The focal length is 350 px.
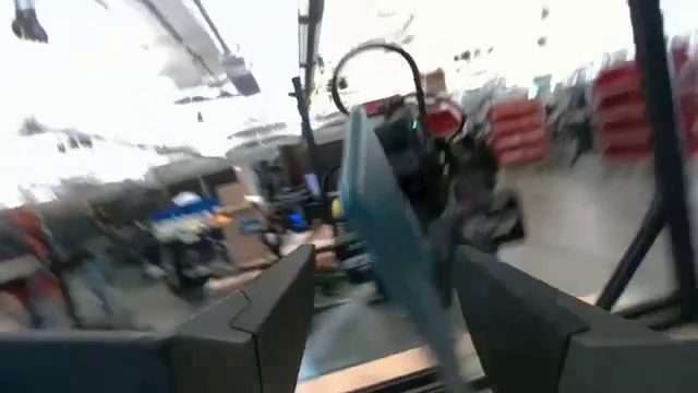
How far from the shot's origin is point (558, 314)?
2.52 inches

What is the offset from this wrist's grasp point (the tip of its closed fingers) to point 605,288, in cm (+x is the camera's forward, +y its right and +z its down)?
(52.1, 44.9, 14.2)

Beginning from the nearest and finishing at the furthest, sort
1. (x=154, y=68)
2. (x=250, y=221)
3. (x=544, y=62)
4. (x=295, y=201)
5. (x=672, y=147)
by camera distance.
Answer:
(x=672, y=147) → (x=250, y=221) → (x=295, y=201) → (x=154, y=68) → (x=544, y=62)

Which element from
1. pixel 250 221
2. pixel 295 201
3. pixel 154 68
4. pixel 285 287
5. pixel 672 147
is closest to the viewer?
pixel 285 287

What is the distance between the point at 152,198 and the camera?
13.826 feet

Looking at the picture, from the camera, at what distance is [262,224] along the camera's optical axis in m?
2.29

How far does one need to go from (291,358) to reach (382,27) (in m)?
4.62

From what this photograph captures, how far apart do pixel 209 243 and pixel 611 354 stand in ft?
13.89

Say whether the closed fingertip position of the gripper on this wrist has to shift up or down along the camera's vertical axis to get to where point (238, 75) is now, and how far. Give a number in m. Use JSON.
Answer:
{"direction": "up", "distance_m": 1.432}

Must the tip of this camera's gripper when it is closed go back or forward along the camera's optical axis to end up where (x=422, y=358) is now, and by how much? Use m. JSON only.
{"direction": "forward", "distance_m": 0.598}

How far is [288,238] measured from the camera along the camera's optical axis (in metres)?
2.37

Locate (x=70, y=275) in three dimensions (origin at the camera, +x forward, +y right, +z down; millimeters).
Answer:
(3597, -2895, 785)

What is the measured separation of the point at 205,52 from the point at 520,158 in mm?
4419

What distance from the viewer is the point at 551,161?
202.58 inches

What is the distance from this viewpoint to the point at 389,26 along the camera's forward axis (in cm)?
419.5

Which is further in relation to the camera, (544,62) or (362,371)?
(544,62)

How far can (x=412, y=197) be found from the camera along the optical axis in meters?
0.35

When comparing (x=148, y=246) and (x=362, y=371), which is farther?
(x=148, y=246)

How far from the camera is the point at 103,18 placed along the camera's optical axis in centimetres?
319.6

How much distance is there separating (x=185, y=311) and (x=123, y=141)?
2.08 m

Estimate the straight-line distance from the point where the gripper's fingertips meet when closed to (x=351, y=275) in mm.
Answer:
278

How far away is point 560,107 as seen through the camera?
4853 millimetres

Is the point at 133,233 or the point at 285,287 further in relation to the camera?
the point at 133,233

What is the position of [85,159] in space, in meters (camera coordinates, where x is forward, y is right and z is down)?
(3.964, -3.014, -0.448)

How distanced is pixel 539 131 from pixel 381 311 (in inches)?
152.16

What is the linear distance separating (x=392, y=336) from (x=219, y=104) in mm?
3249

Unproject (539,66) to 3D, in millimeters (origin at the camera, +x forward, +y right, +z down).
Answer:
(4698, 2523, -1788)
